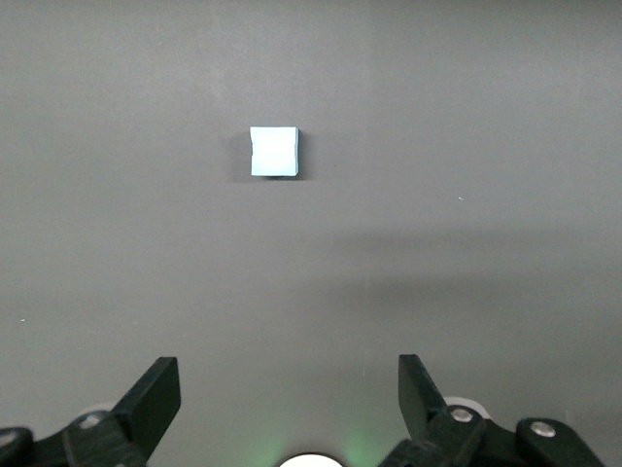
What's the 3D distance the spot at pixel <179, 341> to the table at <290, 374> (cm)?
Estimated: 19.4 cm.

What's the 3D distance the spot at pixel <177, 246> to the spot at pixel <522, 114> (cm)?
Estimated: 54.4 cm.

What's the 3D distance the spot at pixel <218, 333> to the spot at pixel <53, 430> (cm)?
Estimated: 36.8 cm.

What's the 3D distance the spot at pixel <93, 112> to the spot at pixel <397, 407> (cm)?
Estimated: 67.1 cm.

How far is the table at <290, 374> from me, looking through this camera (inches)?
About 25.2 in from the camera.

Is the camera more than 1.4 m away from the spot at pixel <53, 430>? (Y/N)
N.

